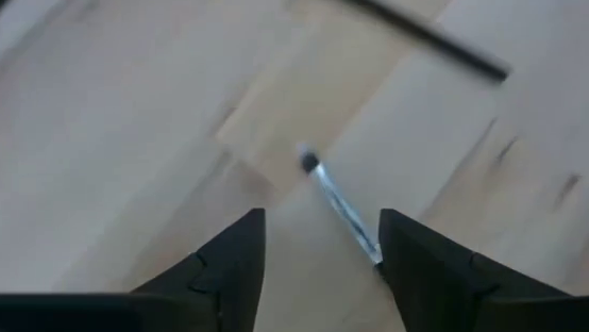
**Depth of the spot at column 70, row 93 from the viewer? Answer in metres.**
0.136

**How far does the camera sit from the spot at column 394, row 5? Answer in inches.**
5.7

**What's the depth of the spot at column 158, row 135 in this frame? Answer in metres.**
0.132

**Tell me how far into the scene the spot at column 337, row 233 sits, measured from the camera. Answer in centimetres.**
12.4

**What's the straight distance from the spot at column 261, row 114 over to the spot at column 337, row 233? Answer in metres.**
0.053

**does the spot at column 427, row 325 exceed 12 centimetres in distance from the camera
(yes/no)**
no

